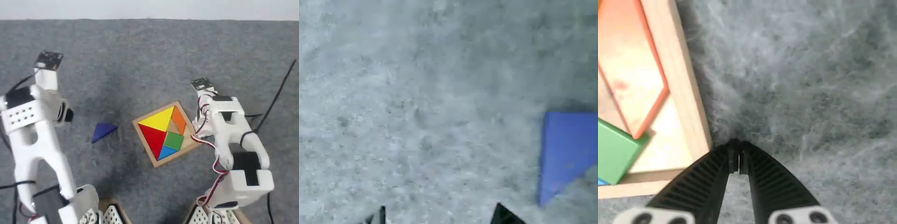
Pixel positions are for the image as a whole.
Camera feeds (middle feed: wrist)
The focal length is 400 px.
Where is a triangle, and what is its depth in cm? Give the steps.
Location: (578, 150)
Edge pixels: (555, 112), (594, 163)
Apparent size = sqrt((594 - 555)^2 + (163 - 112)^2) = 64 px
Actual size ≈ 3.3 cm
Depth = focal length * actual size / apparent size = 400 * 3.3 / 64 = 20.6 cm
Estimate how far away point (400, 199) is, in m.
0.22
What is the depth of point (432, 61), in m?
0.20
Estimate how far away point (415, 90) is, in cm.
20.2
